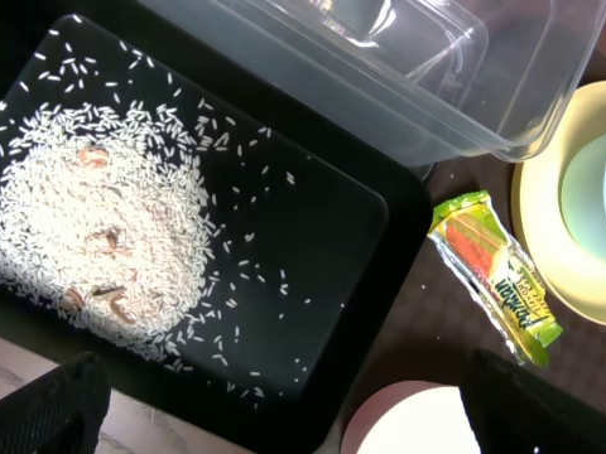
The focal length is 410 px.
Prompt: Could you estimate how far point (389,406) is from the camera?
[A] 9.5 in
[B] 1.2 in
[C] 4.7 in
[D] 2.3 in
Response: A

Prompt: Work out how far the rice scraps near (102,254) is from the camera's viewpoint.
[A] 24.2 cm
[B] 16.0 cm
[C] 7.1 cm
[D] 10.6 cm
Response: A

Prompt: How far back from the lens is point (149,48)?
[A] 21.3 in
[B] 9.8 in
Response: B

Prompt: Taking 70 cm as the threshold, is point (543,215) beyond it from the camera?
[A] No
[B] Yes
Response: A

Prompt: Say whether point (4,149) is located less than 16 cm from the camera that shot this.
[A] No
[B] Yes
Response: A

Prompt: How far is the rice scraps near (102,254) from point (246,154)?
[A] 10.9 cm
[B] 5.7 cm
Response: A

